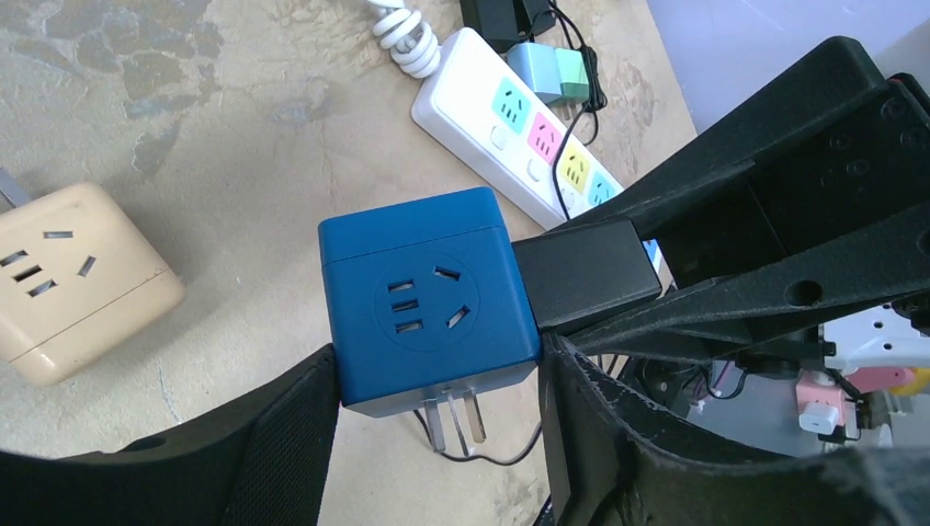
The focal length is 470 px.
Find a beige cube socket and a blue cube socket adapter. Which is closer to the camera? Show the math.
Beige cube socket: pixel (91, 285), depth ≈ 17.0 cm
Blue cube socket adapter: pixel (428, 304), depth ≈ 13.8 cm
Comparison: 13.8 < 17.0
Closer: blue cube socket adapter
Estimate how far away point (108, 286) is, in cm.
17.3
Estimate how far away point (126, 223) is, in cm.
18.0
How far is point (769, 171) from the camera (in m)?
0.168
